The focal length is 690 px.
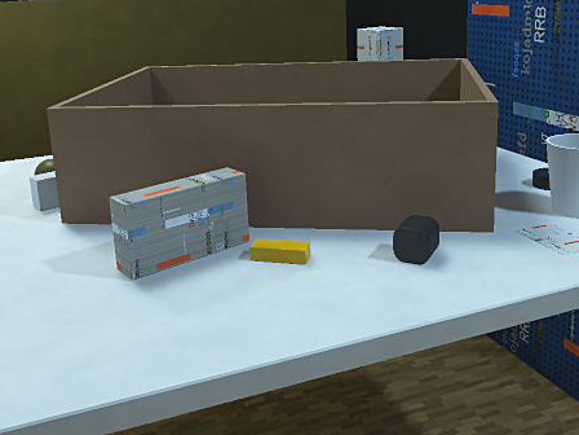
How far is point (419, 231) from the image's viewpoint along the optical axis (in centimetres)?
80.1

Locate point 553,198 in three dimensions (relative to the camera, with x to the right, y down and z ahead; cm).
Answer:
(35.8, -2.7, 95.1)

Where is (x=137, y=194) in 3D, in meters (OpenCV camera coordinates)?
(-0.179, -0.027, 0.805)

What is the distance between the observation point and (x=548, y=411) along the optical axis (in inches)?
60.83

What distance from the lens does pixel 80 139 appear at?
94.2cm

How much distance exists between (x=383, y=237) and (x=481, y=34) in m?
0.92

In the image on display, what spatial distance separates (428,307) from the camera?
2.365ft

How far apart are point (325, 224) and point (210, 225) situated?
6.50 inches

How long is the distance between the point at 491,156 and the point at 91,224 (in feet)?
1.83

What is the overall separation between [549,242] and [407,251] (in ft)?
0.61

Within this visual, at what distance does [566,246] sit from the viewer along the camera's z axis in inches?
33.43

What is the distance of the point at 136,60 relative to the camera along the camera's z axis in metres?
1.59

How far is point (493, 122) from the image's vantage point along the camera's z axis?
0.85 meters

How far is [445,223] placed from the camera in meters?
0.91
